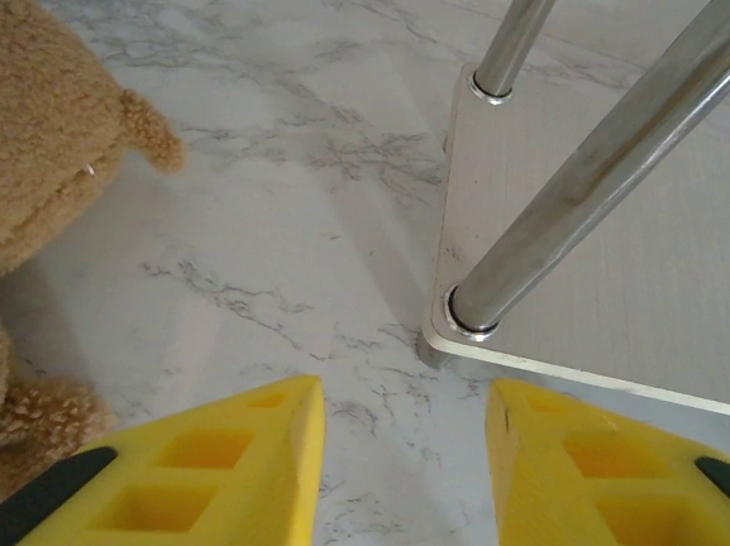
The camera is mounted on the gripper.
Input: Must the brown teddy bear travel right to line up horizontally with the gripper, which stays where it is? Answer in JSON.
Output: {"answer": true}
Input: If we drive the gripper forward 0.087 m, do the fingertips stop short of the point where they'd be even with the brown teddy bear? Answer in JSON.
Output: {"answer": true}
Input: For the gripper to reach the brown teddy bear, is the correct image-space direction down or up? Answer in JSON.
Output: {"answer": "up"}
